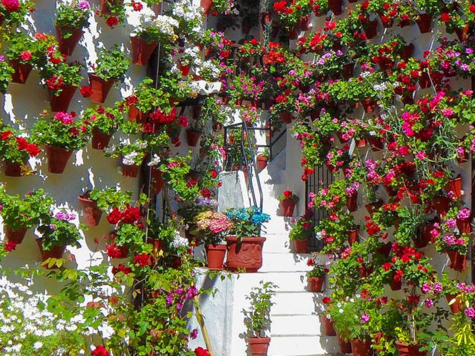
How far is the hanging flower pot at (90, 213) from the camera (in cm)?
679.3
